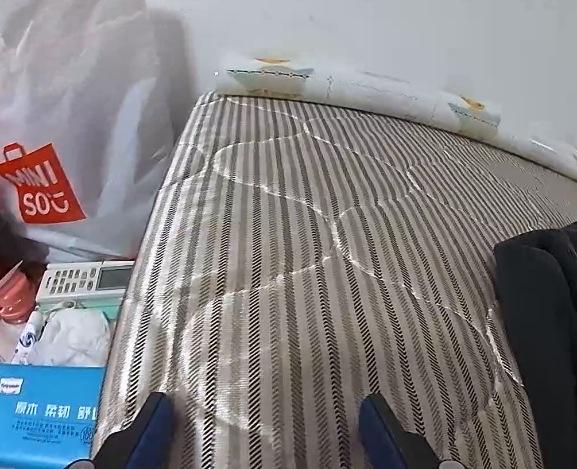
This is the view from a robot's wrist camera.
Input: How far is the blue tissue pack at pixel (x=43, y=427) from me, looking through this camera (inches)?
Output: 6.7 inches
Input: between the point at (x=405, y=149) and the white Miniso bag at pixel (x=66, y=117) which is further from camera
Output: the point at (x=405, y=149)
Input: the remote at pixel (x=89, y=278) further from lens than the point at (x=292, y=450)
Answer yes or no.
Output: yes
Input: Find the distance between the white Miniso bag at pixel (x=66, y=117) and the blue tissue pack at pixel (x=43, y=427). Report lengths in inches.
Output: 9.9 inches
